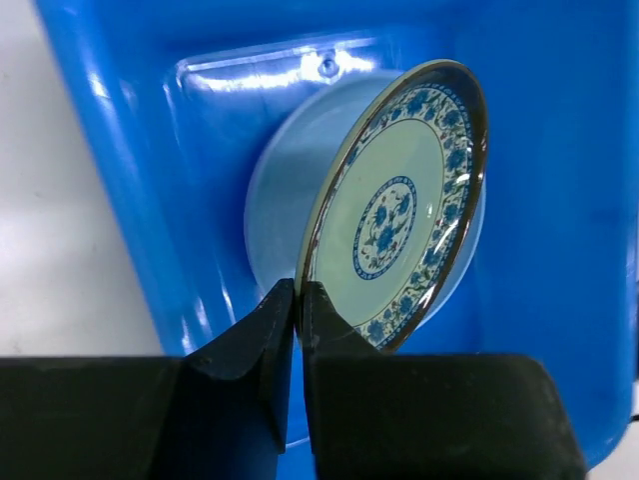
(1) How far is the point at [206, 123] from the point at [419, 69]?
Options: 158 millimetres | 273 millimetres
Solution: 158 millimetres
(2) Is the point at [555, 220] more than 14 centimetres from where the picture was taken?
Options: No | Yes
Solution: Yes
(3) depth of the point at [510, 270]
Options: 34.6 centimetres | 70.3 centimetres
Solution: 34.6 centimetres
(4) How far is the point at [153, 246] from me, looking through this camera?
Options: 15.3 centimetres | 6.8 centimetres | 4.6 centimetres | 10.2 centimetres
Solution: 15.3 centimetres
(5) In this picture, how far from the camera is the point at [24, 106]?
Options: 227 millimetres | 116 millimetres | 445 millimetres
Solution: 227 millimetres
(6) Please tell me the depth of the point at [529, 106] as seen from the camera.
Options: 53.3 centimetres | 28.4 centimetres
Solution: 28.4 centimetres
